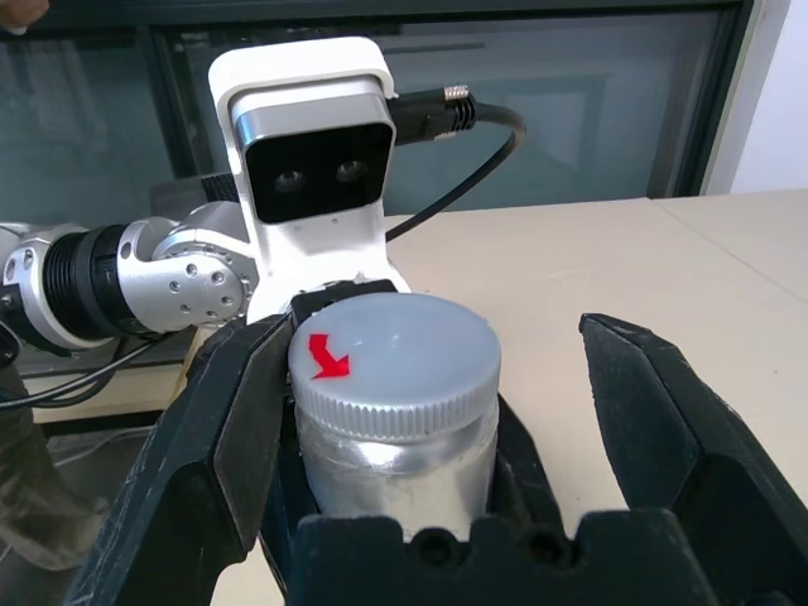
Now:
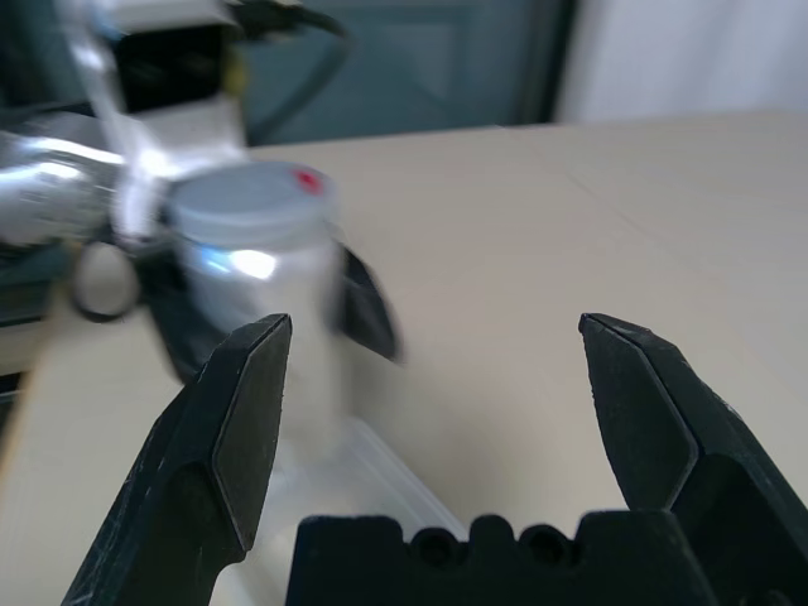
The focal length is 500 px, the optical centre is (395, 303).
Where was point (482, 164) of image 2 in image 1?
[626, 245]
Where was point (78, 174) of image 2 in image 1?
[223, 267]
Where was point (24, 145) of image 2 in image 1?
[176, 236]
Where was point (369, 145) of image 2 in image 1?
[500, 219]
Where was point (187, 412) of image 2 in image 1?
on the gripper
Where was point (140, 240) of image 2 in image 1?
hidden
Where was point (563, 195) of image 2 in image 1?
[728, 285]
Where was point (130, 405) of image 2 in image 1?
hidden
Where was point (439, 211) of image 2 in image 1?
[578, 297]
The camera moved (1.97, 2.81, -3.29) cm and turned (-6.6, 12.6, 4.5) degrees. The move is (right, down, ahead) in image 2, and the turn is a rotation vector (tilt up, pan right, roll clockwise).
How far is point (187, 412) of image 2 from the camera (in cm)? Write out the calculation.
Match in image 1: it moves with the camera, so can't triangulate
Estimated depth ~ 8.4 cm
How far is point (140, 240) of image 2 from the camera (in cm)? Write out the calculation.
Match in image 1: hidden, so can't triangulate
Estimated depth ~ 19.3 cm
